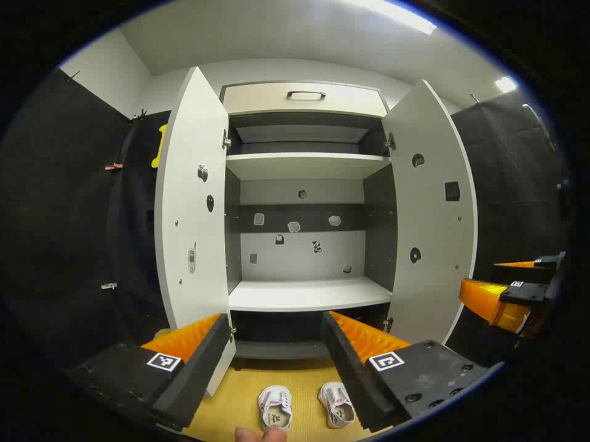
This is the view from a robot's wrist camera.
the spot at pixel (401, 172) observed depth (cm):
45.6
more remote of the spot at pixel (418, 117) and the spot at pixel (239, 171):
spot at pixel (239, 171)
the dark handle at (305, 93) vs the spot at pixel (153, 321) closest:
dark handle at (305, 93)
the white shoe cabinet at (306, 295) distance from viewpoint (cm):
55.1
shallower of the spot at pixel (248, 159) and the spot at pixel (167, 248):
spot at pixel (167, 248)
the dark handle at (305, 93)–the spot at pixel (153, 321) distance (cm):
138.0
